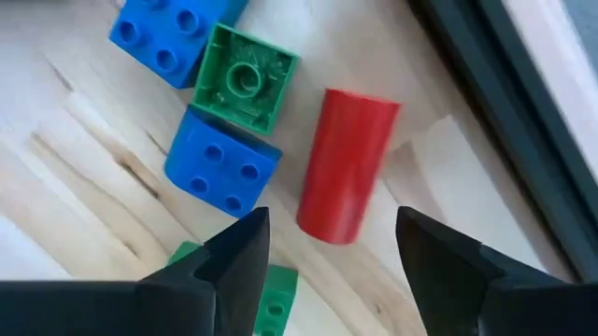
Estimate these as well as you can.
the cylinder block @ (346, 163) distance from lens ... 113 mm.
distance from the cylinder block @ (346, 163) to the spot at (320, 184) ... 14 mm.
the spot at (149, 197) depth from viewpoint ... 153 mm.
distance from the spot at (149, 197) to the spot at (140, 236) ... 25 mm.
